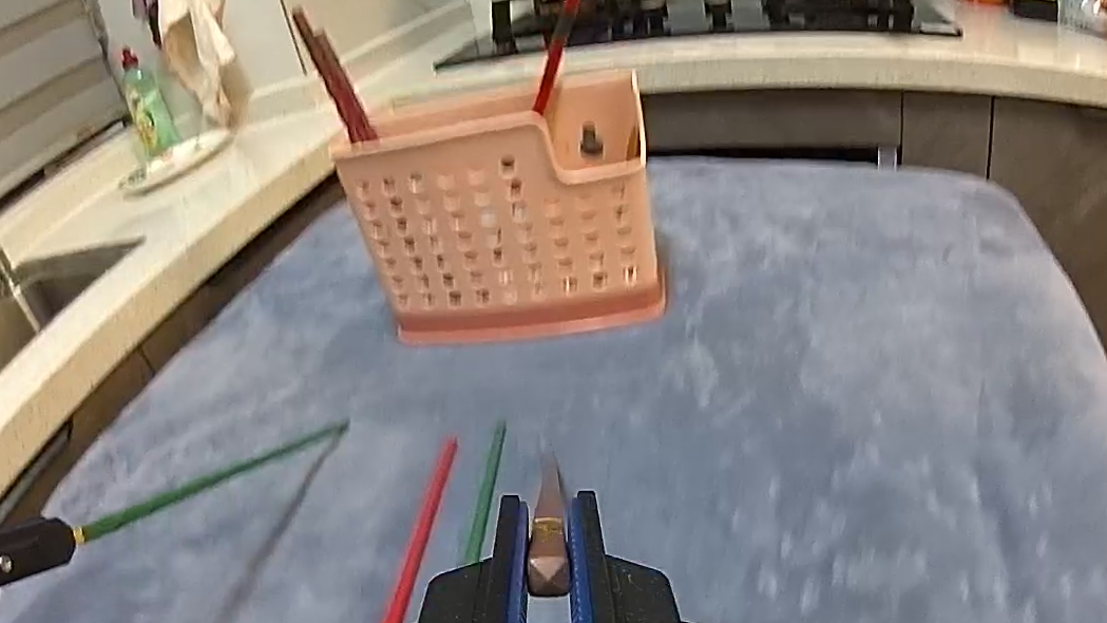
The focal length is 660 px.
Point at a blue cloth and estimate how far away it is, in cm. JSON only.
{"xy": [872, 449], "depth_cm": 30.0}
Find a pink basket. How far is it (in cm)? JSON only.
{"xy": [496, 234], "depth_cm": 39.5}
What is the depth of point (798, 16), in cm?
78.2
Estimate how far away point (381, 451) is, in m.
0.37
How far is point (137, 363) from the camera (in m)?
0.54
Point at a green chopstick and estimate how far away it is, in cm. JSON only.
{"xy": [215, 477], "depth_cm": 37.9}
